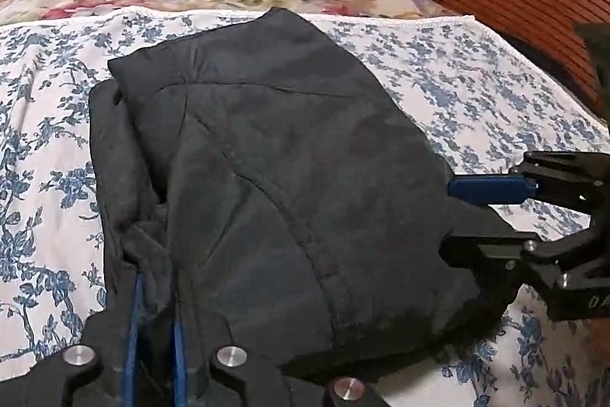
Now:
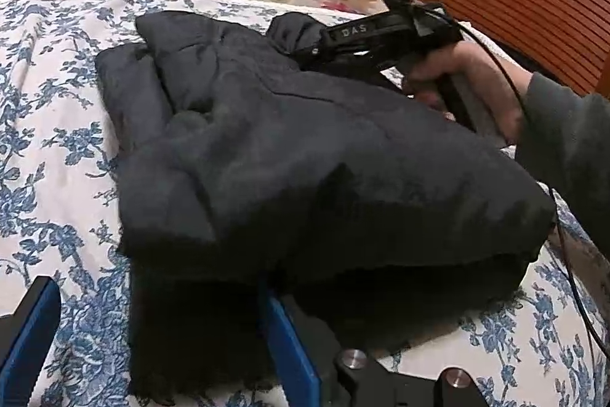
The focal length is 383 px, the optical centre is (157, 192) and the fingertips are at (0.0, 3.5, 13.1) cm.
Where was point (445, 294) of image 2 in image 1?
[421, 324]
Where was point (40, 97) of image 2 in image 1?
[39, 137]
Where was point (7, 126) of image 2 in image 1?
[7, 171]
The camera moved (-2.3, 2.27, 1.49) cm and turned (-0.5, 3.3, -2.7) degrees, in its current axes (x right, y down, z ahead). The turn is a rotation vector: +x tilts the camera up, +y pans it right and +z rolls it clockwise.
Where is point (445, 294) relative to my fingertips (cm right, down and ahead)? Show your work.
Match in image 1: (421, 324)
Lens distortion: too large to triangulate
Depth ≈ 15.6 cm
Right of the camera ≈ 15.4 cm
Down from the camera ≈ 5.4 cm
Offset = (right, down, depth) - fingertips = (15.4, 5.4, 15.6) - (0.0, 3.5, 13.1) = (15.4, 1.9, 2.5) cm
Would the fingertips close on that exact spot? no
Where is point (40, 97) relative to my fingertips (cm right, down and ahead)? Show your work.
Match in image 1: (39, 137)
Lens distortion: too large to triangulate
Depth ≈ 29.5 cm
Right of the camera ≈ -9.5 cm
Down from the camera ≈ -7.7 cm
Offset = (right, down, depth) - fingertips = (-9.5, -7.7, 29.5) - (0.0, 3.5, 13.1) = (-9.5, -11.2, 16.4) cm
Would the fingertips close on that exact spot? no
